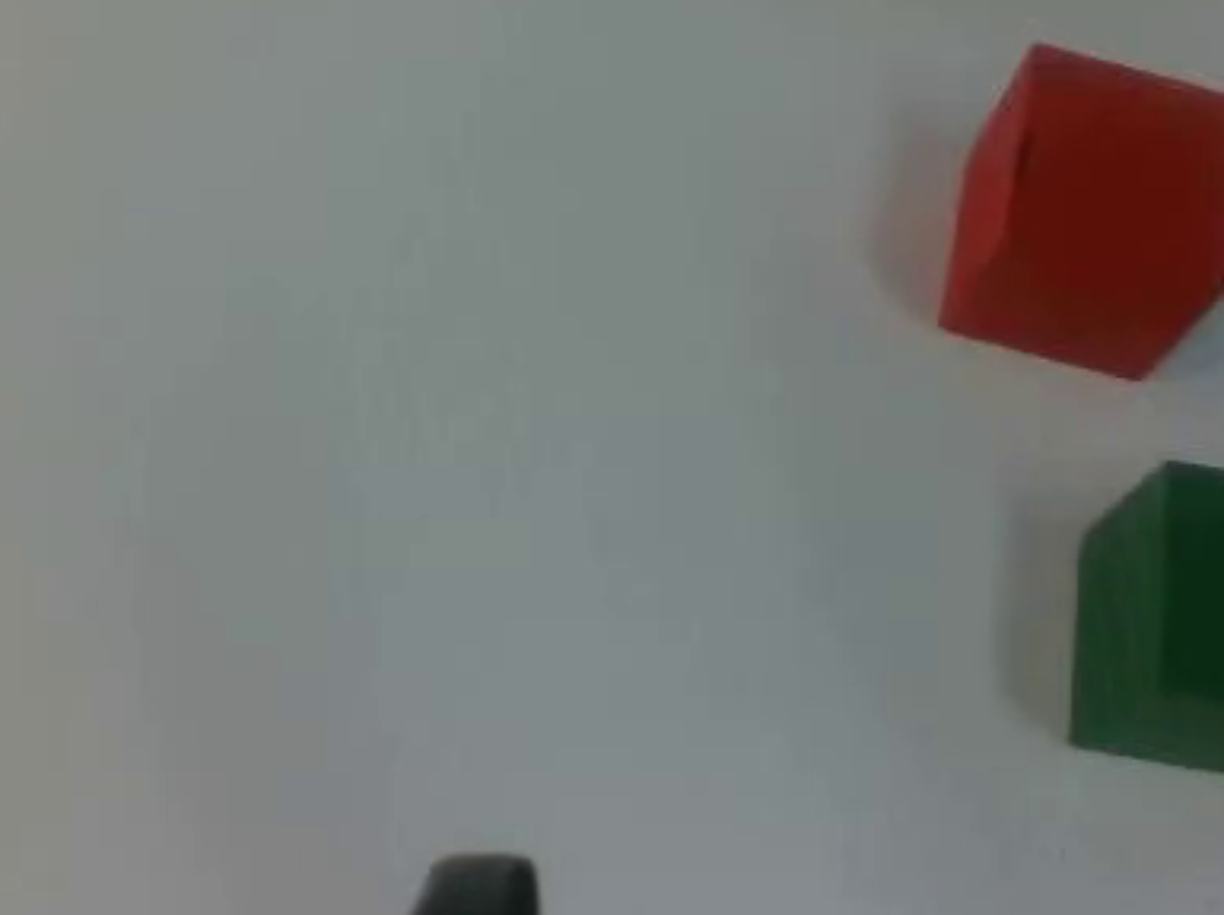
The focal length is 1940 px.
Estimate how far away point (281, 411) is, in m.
0.422
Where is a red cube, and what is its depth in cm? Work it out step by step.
Location: (1101, 179)
Edge pixels: (1062, 361), (1137, 72)
Size in pixels = sqrt((1137 - 1062)^2 + (361 - 72)^2) = 299 px
Actual size: about 6.6 cm
Depth = focal length * actual size / size in pixels = 1940 * 6.6 / 299 = 42.8 cm
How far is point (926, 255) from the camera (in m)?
0.457
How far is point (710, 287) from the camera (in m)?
0.447
